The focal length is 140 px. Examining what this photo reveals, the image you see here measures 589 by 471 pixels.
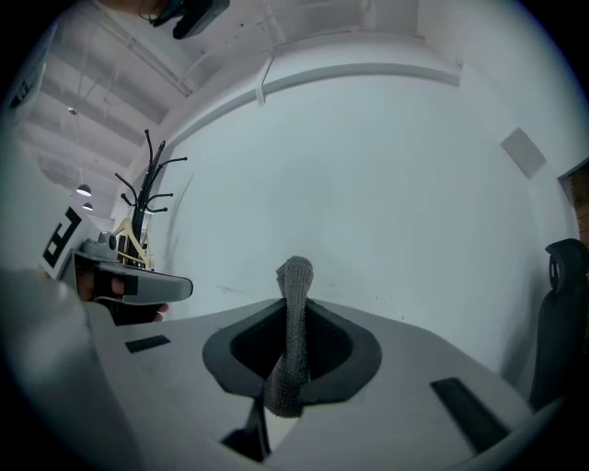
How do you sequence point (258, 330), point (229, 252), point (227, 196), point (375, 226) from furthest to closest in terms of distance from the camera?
1. point (227, 196)
2. point (229, 252)
3. point (375, 226)
4. point (258, 330)

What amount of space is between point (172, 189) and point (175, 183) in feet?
0.157

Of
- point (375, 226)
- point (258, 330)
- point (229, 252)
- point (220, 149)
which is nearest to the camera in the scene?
point (258, 330)

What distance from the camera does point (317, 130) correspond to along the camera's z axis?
18.69 inches

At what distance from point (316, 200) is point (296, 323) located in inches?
14.81

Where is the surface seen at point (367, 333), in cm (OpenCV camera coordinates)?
(3.6, 5.0, 5.6)

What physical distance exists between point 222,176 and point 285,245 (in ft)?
1.622

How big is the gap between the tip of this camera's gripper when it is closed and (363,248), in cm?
30.5

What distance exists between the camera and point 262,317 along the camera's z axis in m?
0.076

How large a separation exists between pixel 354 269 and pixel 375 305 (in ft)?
0.357

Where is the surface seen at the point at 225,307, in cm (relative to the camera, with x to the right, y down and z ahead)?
(-26.5, 28.1, 45.8)

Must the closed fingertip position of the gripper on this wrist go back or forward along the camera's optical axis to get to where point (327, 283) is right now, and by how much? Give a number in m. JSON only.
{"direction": "forward", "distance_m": 0.254}

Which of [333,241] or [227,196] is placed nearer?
[333,241]

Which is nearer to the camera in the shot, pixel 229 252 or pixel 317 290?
pixel 317 290

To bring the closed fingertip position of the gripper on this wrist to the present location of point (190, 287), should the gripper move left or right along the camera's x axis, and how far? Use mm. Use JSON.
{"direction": "left", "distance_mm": 119}

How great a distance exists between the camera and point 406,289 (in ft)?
0.938

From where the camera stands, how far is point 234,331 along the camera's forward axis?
58mm

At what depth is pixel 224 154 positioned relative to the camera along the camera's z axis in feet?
2.147

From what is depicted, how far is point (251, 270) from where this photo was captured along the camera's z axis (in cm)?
44.9

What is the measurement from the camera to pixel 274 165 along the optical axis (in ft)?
1.660

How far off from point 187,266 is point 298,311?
740mm

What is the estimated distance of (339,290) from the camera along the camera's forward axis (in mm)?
346

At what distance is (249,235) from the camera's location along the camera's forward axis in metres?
0.479

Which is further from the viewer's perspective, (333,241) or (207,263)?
(207,263)

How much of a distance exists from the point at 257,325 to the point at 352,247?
1.107ft

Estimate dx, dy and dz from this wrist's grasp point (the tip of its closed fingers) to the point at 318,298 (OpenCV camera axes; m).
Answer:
(0.072, 0.125, 0.252)

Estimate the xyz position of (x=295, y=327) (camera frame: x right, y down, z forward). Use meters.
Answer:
(0.001, 0.067, 0.088)
